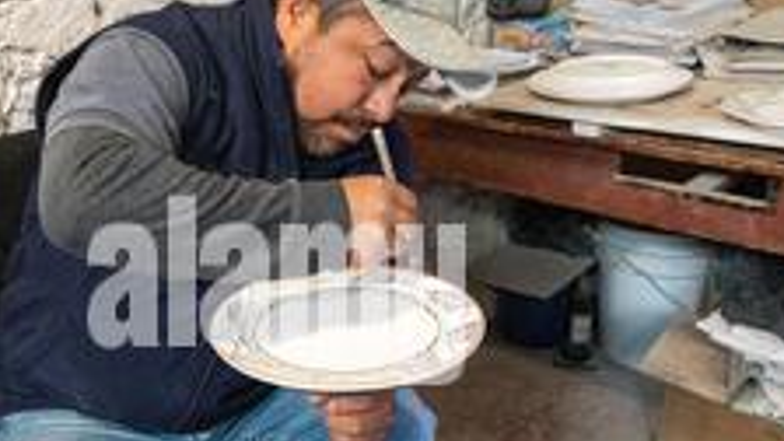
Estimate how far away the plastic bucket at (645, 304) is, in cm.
221.1
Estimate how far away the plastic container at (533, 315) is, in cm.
259.8
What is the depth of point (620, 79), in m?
1.807
